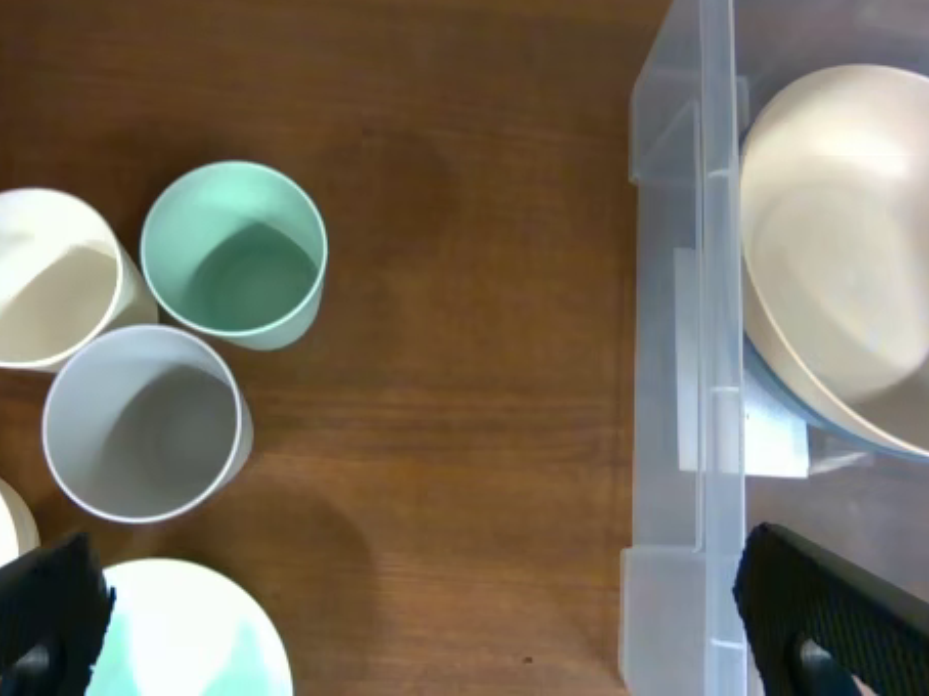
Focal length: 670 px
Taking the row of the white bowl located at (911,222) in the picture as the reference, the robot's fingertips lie below it.
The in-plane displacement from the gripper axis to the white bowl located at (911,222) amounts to 271mm right and 36mm down.
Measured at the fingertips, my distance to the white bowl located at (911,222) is 397mm.
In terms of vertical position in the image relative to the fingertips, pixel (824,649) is further down.
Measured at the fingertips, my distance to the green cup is 279mm.
